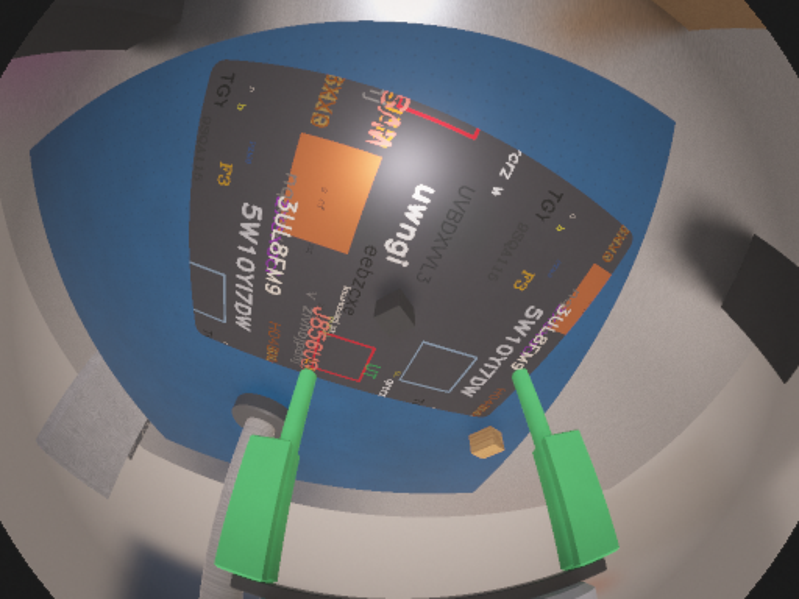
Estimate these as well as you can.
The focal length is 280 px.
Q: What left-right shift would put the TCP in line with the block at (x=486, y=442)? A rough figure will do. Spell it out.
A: Four inches right
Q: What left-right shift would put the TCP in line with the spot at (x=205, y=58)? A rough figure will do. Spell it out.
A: Six inches left
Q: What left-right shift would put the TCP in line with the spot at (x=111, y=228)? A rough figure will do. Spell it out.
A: Thirteen inches left
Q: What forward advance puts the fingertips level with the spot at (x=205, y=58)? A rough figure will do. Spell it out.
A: Four inches
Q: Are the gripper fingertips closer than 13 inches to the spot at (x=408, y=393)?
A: Yes
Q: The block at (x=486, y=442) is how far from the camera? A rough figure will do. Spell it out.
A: Thirteen inches
